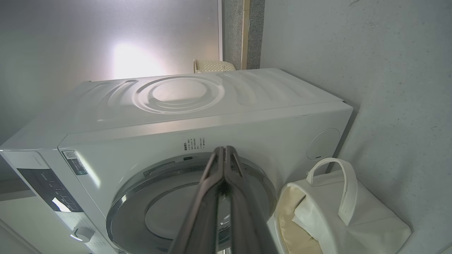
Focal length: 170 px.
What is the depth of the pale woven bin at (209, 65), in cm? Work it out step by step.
Physical size ≈ 23.8 cm
Opposite edges: (193, 65), (233, 65)
Size in pixels = 233 - 193 = 40 px
Distance = focal length × physical size / size in pixels = 170 × 23.8 / 40 = 101.2 cm
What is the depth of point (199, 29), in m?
1.15
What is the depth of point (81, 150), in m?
0.35
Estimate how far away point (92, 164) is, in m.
0.37
